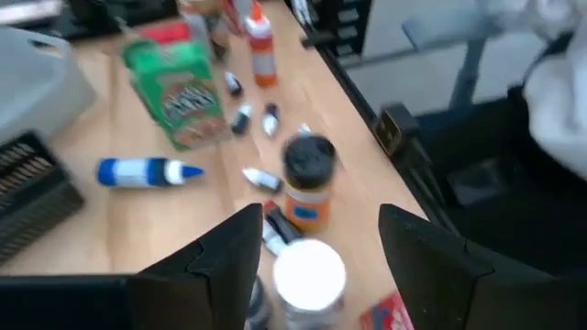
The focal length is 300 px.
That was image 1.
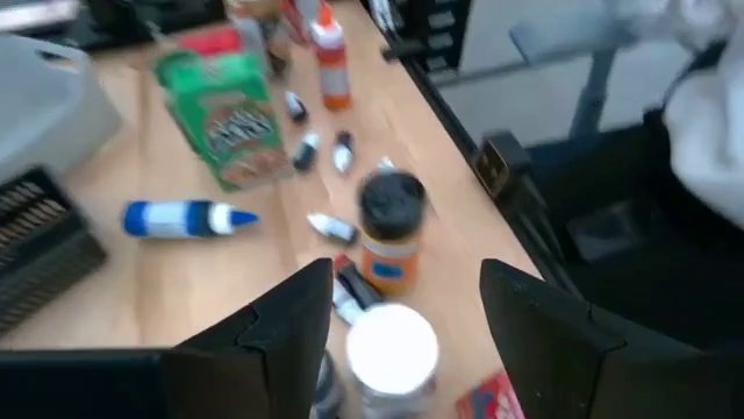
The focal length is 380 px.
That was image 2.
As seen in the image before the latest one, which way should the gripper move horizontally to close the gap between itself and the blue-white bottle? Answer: left
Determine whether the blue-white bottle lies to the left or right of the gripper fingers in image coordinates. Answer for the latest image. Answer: left
